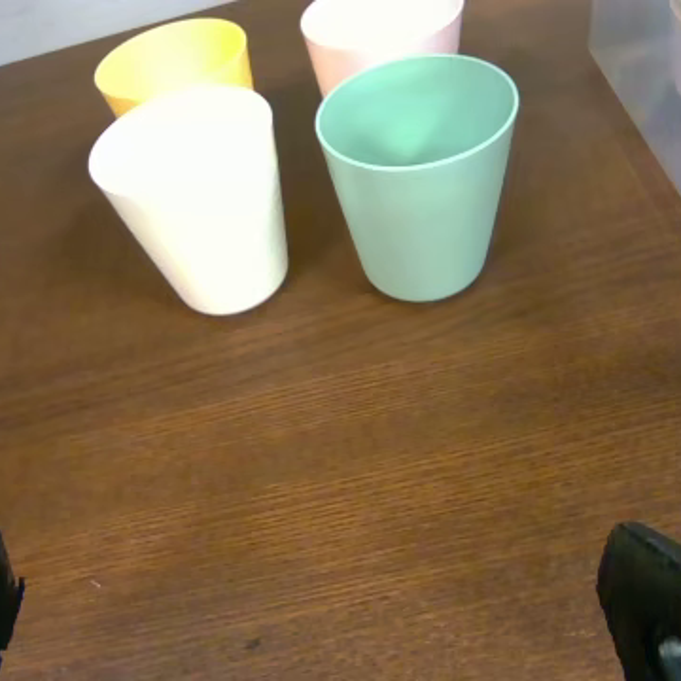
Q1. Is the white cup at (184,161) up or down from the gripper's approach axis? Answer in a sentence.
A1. For pointing at the white cup at (184,161), the required vertical shift in the gripper's own frame is up.

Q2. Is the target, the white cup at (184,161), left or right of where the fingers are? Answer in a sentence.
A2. The white cup at (184,161) is positioned to the gripper's left.

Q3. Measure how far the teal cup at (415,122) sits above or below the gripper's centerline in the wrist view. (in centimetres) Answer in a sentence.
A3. The TCP, moving up or down in the tool frame to center on the teal cup at (415,122), needs to go 4.0 cm up.

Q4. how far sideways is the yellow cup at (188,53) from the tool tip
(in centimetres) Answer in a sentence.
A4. The side offset from the fingertips to the yellow cup at (188,53) works out to 6.8 cm left.

